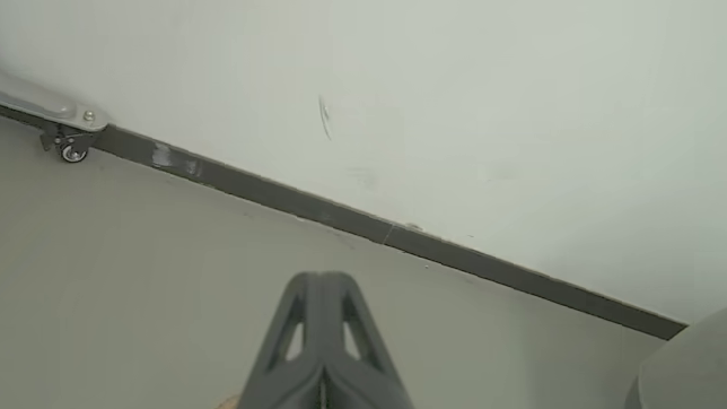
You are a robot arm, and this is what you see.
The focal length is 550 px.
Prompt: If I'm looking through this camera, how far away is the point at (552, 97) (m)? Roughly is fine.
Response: 0.77 m

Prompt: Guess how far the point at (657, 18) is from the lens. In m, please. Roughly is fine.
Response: 0.70 m

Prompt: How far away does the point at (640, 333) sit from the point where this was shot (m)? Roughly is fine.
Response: 1.03 m

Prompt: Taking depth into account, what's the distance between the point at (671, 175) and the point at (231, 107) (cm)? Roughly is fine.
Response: 65 cm

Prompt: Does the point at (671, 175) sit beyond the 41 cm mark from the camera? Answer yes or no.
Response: yes

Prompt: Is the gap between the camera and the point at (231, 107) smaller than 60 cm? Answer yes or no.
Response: no

